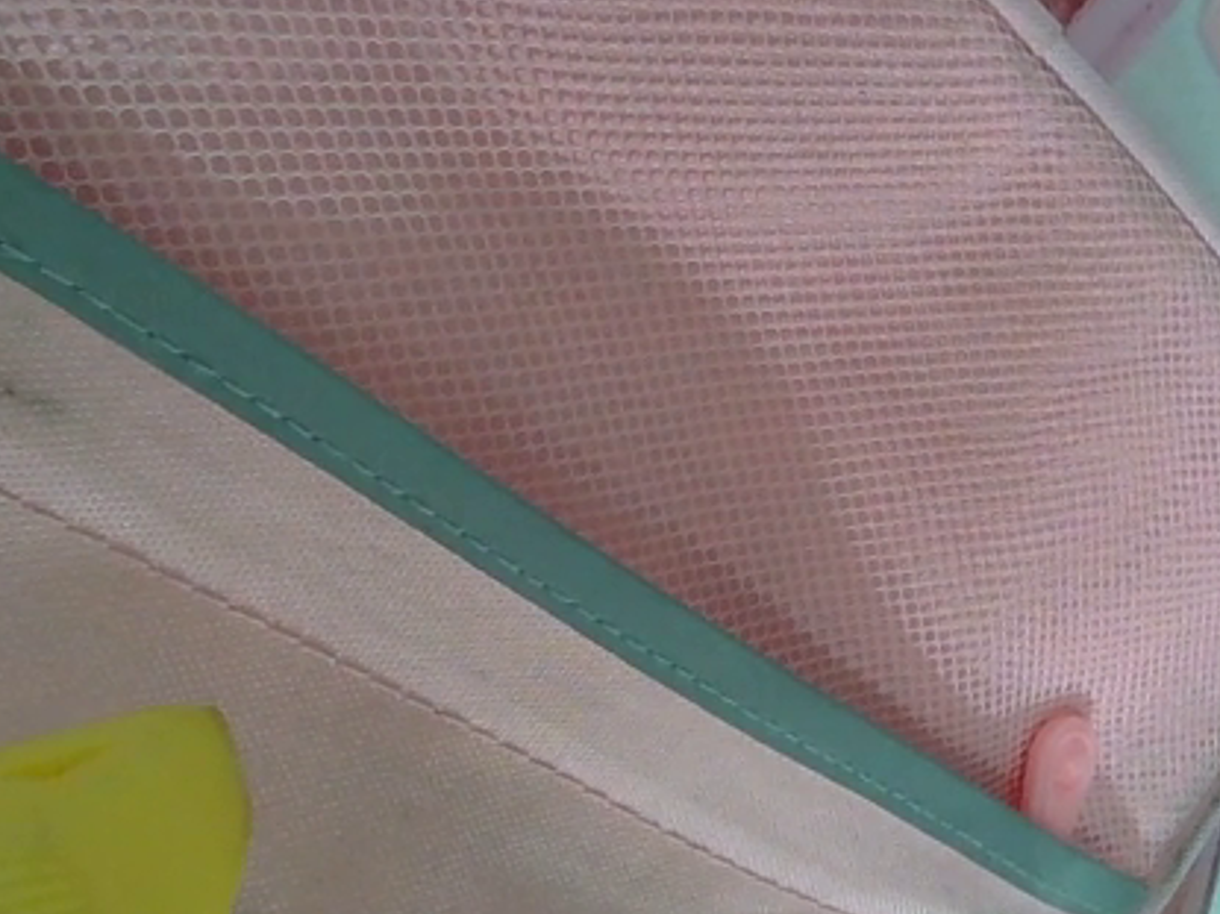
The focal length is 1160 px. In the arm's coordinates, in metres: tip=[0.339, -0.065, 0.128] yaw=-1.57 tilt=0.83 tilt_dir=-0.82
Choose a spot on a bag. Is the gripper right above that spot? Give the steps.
Bag: pixel (489, 277)
Spot straight below the gripper: (486, 670)
Error right in the image ≈ 0.000 m
Error up in the image ≈ 0.046 m
Image right, in the arm's axes = (cos(yaw), sin(yaw)) = (cos(-1.57), sin(-1.57)) = (0.001, -1.000)
Image up, in the arm's axes = (-sin(yaw), cos(yaw)) = (1.000, 0.001)
Move = error right × image right + error up × image up = 0.000 × (0.001, -1.000) + 0.046 × (1.000, 0.001) = (0.046, 0.000) m
New position = tip + move = (0.339, -0.065) + (0.046, 0.000) = (0.385, -0.065) m
Length of the move = √(0.046² + 0.000²) = 0.046 m
Lined up (within 0.02 m)? 0.046 ≥ 0.02, so no
